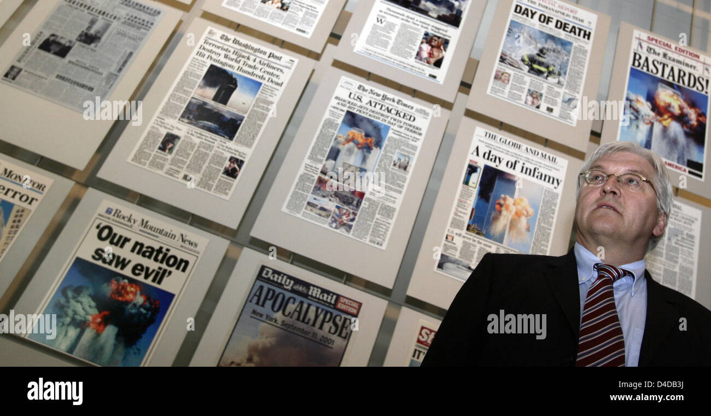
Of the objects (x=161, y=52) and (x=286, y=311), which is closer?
(x=286, y=311)

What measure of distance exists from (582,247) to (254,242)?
1629mm

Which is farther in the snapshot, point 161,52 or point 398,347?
point 161,52

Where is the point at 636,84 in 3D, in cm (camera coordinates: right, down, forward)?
(200, -88, 290)

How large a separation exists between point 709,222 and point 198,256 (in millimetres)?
3171

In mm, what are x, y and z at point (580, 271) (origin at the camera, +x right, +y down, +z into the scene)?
(829, 235, 1500)

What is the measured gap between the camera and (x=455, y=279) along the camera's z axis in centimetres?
229

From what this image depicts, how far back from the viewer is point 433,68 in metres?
2.70

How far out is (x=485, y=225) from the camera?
2398 millimetres

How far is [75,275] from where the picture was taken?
6.92ft

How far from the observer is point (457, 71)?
8.95ft

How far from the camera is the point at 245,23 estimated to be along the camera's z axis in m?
2.68

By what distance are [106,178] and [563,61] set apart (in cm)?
302

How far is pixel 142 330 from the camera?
207 cm

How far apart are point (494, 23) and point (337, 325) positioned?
2349 millimetres

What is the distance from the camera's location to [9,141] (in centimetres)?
225

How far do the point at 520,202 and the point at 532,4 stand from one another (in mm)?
1620

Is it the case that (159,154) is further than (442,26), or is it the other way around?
(442,26)

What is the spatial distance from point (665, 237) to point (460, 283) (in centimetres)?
136

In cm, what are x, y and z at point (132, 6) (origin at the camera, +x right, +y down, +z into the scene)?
(-145, -131, 264)

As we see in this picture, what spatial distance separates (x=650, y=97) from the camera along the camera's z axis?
287 centimetres
